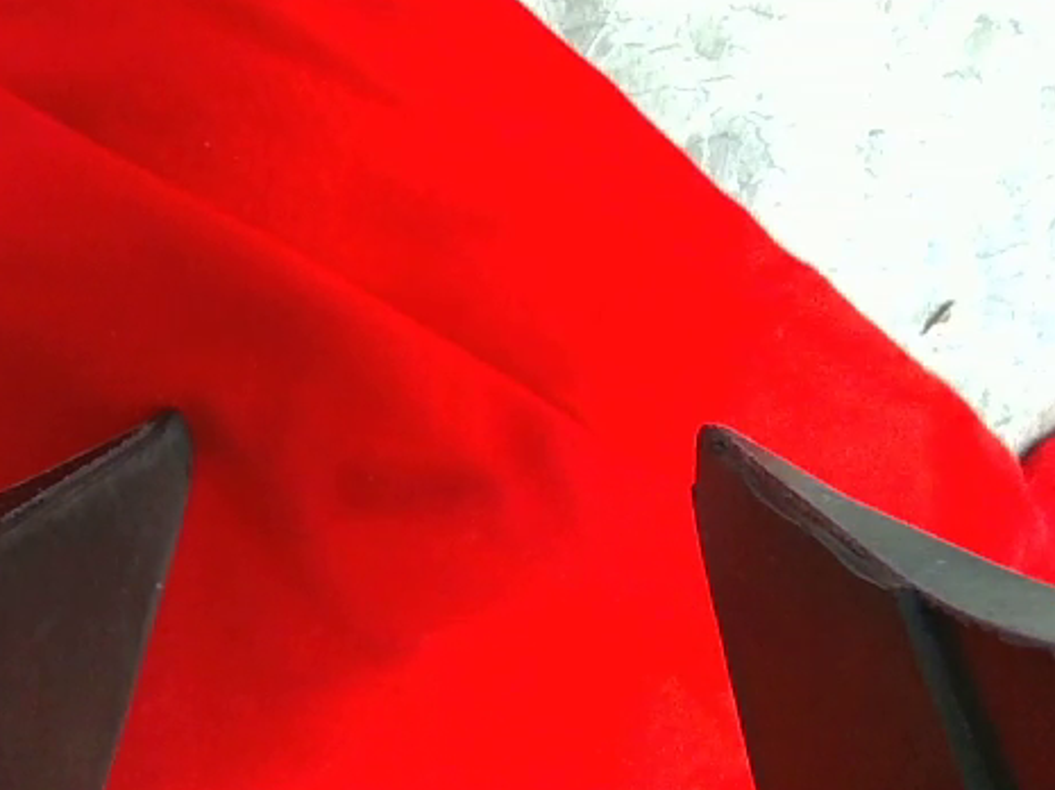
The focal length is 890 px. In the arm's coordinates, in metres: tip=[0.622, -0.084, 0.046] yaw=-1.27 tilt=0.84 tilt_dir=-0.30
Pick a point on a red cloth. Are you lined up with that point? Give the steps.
Red cloth: pixel (139, 119)
Where the gripper would land if lowered vertically: (387, 411)
Gap right in the image ≈ -0.038 m
Gap up in the image ≈ 0.052 m
Image right, in the arm's axes = (cos(yaw), sin(yaw)) = (cos(-1.27), sin(-1.27)) = (0.296, -0.955)
Image up, in the arm's axes = (-sin(yaw), cos(yaw)) = (0.955, 0.296)
Move = gap right × image right + gap up × image up = -0.038 × (0.296, -0.955) + 0.052 × (0.955, 0.296) = (0.038, 0.052) m
Goal = tip + move = (0.622, -0.084) + (0.038, 0.052) = (0.660, -0.032) m
Length of the move = √(0.038² + 0.052²) = 0.064 m
Lined up (within 0.02 m)? 0.064 ≥ 0.02, so no
